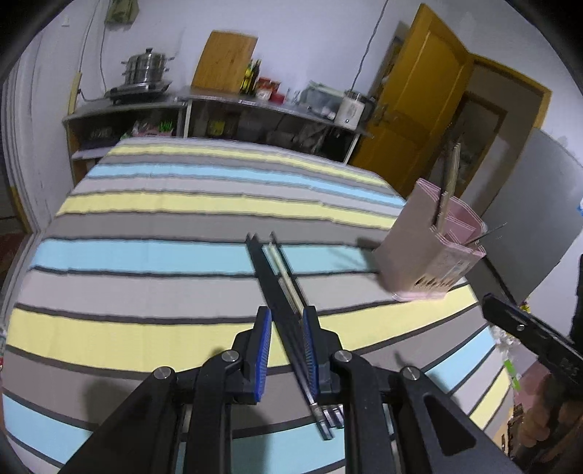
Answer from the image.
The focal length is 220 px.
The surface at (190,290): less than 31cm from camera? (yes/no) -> yes
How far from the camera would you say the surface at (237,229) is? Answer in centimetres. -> 28.6cm
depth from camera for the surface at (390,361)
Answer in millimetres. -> 211mm
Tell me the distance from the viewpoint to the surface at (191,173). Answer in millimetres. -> 353mm
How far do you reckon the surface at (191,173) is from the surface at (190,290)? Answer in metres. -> 0.244m
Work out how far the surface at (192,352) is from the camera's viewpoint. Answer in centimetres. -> 16.6cm
